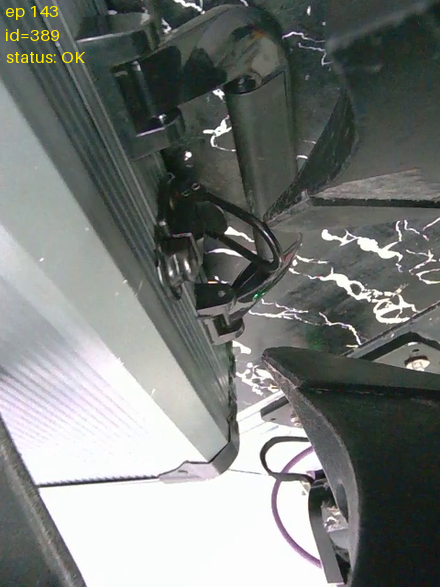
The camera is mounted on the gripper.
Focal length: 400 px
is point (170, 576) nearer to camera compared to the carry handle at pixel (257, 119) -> no
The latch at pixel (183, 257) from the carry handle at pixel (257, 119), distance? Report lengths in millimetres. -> I'd say 57 millimeters.
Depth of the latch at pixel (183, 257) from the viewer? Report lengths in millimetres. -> Its depth is about 144 millimeters.
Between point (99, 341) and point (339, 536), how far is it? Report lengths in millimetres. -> Around 280 millimeters.
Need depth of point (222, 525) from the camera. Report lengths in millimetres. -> Estimated at 582 millimeters.
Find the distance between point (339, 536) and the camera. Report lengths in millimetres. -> Point (339, 536) sits about 303 millimeters away.
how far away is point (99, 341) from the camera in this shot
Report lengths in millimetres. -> Maybe 116 millimeters.
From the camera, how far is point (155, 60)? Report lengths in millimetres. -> 106 millimeters or so.
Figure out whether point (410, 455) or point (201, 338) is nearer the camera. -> I'd say point (410, 455).
